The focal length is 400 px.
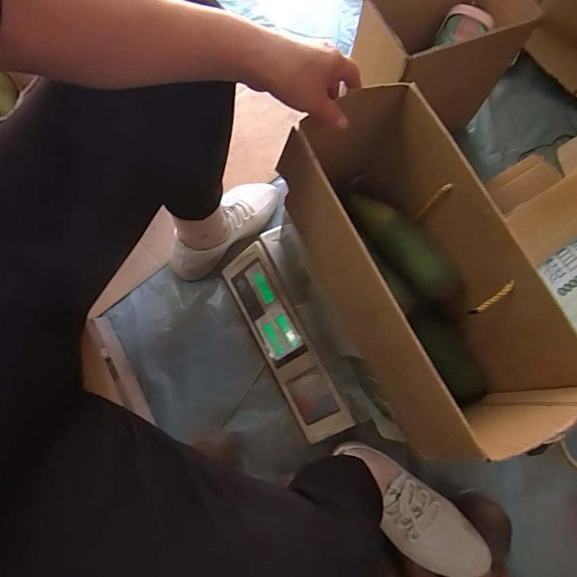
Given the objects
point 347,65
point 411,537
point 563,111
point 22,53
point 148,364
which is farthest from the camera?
point 563,111

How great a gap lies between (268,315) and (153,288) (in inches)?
8.60

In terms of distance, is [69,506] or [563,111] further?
[563,111]

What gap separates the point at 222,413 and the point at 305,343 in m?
0.184

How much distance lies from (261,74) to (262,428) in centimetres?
52.5

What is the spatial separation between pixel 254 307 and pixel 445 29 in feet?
2.072

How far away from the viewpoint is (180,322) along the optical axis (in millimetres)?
700

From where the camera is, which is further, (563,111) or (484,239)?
(563,111)

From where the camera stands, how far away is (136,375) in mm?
659

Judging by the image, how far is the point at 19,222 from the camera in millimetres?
407

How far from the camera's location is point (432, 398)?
0.344m

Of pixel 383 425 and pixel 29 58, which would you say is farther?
pixel 383 425

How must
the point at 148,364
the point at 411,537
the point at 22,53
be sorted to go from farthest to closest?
the point at 148,364 → the point at 411,537 → the point at 22,53

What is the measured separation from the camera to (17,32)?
0.926ft

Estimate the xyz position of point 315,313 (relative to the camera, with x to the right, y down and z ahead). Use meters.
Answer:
(0.042, 0.038, 0.603)

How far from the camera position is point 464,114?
0.819m

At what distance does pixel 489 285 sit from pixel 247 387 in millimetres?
419

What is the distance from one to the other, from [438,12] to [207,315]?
68.5cm

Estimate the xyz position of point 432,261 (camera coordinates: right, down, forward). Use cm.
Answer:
(17.2, -3.2, 47.6)

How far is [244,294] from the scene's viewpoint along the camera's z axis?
0.699 metres

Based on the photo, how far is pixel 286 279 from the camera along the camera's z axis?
645mm

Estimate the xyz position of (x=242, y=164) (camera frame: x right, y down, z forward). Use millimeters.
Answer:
(-94, -254, 814)

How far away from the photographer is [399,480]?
1.761ft
